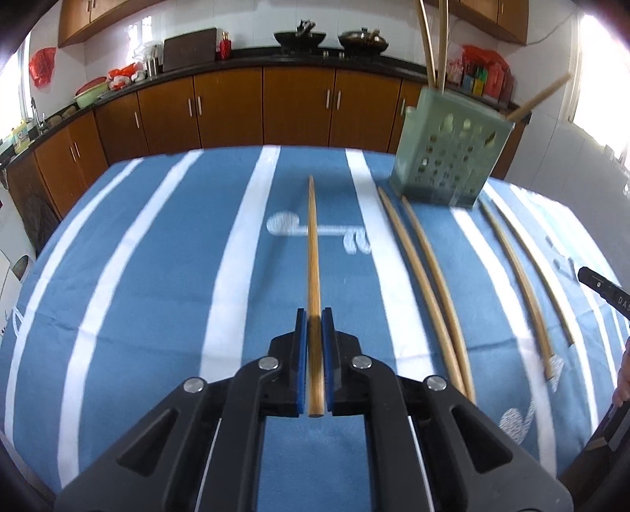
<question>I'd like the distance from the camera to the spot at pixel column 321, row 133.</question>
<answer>roughly 128 centimetres</answer>
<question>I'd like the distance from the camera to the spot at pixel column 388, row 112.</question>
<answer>roughly 119 centimetres</answer>
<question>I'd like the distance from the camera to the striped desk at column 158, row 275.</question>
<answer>roughly 18 centimetres</answer>
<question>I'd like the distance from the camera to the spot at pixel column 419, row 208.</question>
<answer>roughly 28 centimetres</answer>
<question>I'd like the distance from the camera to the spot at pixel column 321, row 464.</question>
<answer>roughly 10 centimetres</answer>
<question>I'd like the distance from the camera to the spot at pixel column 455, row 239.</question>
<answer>roughly 25 centimetres</answer>
